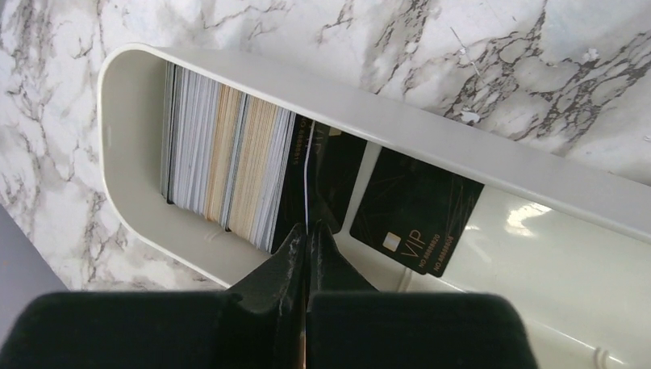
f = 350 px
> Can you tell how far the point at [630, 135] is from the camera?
155 mm
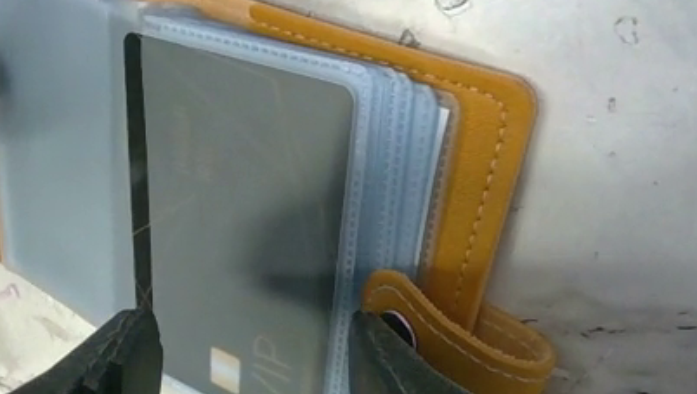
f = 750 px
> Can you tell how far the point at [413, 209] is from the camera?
139 mm
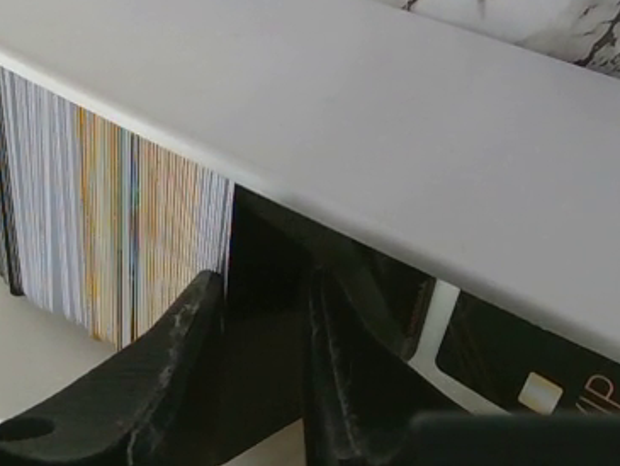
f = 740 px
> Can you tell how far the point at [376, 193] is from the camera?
103 mm
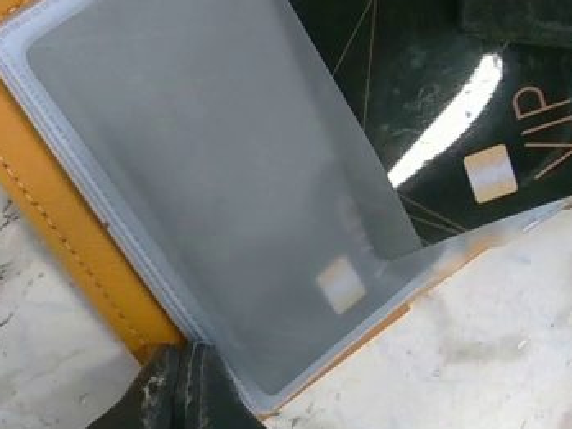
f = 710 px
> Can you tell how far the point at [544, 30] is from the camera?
128 mm
